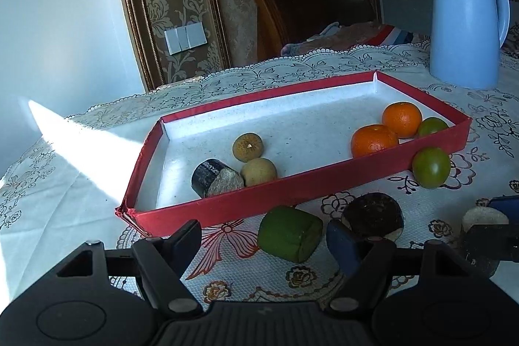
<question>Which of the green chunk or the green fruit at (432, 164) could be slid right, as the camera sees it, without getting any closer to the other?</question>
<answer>the green fruit</answer>
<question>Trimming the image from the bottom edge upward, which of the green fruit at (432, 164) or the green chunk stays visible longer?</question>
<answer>the green fruit</answer>
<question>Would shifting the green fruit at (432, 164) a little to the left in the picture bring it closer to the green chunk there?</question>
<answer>yes</answer>
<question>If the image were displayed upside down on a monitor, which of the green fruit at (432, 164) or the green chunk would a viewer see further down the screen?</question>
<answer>the green fruit</answer>
